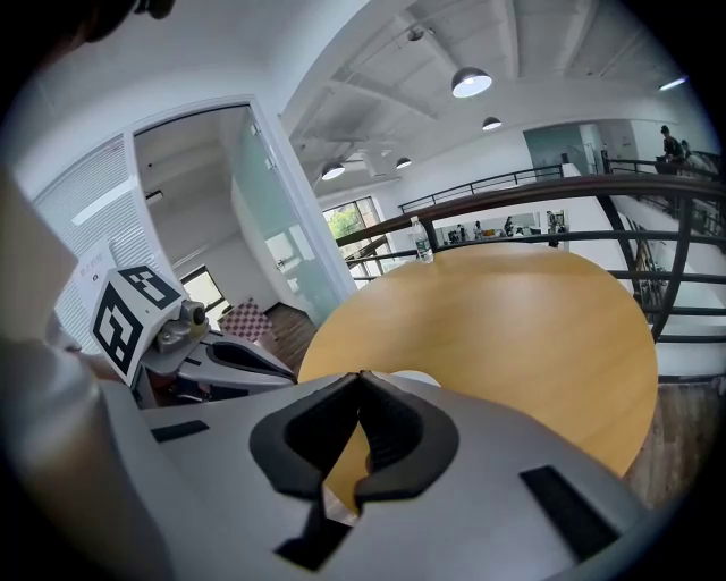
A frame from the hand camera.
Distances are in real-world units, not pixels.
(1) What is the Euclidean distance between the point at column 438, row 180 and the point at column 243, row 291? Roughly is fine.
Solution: 6.9 m
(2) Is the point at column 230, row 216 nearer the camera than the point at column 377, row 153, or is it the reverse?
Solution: The point at column 230, row 216
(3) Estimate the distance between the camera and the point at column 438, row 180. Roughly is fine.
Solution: 5.3 m
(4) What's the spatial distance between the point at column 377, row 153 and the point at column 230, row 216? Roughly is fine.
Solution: 3.8 m
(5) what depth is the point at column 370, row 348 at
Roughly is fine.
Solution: 0.4 m
